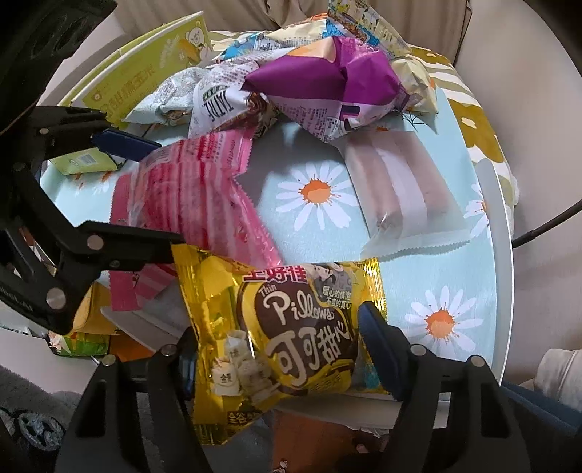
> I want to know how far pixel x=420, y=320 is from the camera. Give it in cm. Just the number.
11.4
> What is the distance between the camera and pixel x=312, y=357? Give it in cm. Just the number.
7.7
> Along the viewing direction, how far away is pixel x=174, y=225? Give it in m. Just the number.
0.103
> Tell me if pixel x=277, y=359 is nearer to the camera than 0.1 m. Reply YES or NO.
YES
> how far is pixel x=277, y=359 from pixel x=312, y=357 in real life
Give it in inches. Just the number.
0.6
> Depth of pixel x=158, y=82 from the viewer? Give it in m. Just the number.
0.200
